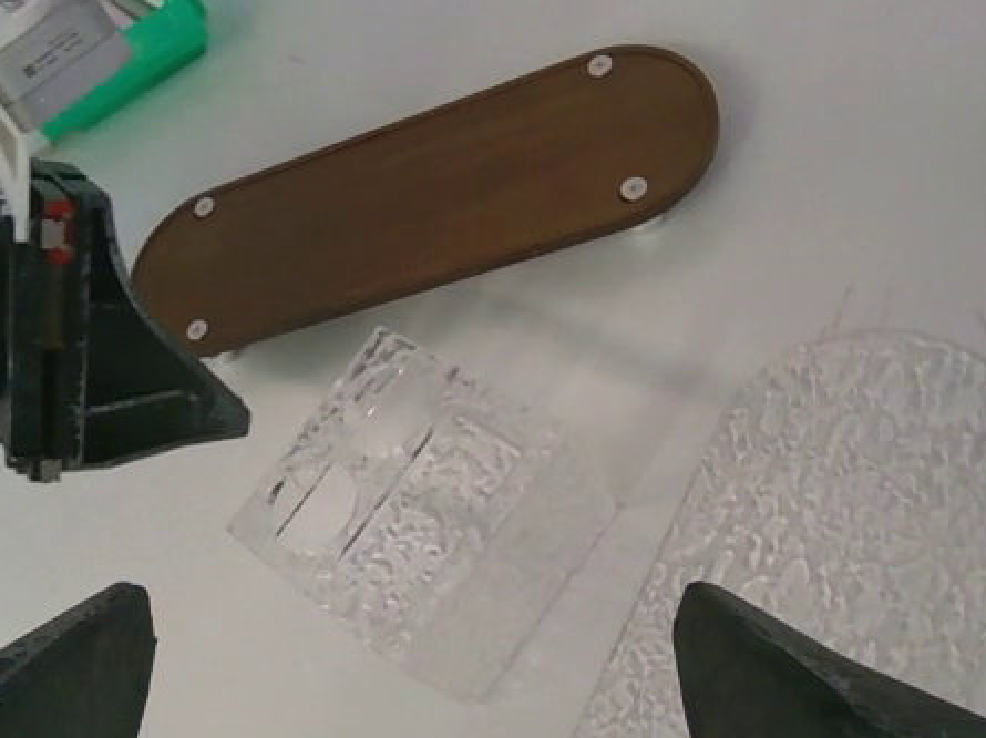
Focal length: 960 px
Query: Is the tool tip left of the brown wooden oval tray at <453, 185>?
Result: Yes
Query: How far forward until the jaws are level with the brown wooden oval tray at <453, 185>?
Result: Approximately 12.6 in
